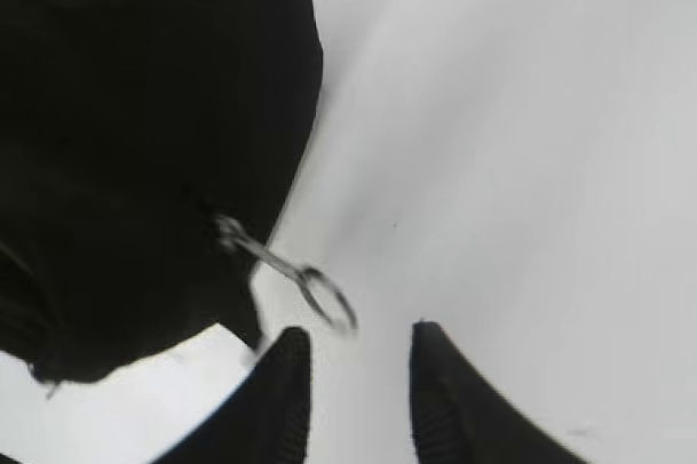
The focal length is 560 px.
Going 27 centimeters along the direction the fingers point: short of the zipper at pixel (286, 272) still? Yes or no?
No
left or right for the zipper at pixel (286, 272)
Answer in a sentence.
Relative to my fingers, the zipper at pixel (286, 272) is on my left.
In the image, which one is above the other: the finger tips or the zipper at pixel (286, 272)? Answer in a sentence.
In the image, the zipper at pixel (286, 272) is above the finger tips.
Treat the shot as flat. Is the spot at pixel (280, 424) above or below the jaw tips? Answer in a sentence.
The spot at pixel (280, 424) appears below the jaw tips in the shot.
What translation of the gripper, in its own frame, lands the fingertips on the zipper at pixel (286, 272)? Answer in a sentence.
Go 3.9 centimeters to the left, 6.3 centimeters down and 17.5 centimeters forward.
